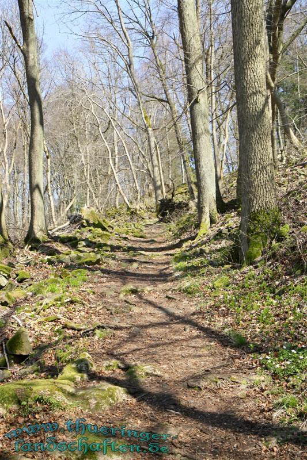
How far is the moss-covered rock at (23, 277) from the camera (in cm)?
814.1
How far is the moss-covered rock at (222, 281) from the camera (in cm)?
696.9
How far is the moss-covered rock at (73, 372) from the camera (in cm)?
435.5
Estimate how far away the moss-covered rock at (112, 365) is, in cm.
475.0
